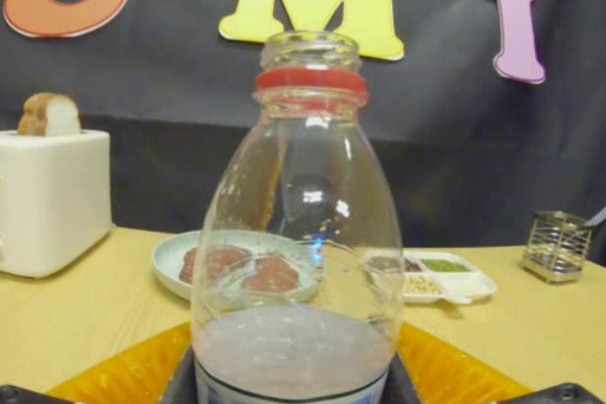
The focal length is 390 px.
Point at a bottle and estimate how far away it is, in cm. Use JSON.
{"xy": [297, 284], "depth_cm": 8.6}
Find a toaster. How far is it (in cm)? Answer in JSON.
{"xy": [34, 177], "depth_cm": 31.4}
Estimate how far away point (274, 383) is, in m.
0.081
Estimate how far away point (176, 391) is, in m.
0.089
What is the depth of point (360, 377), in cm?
8.4
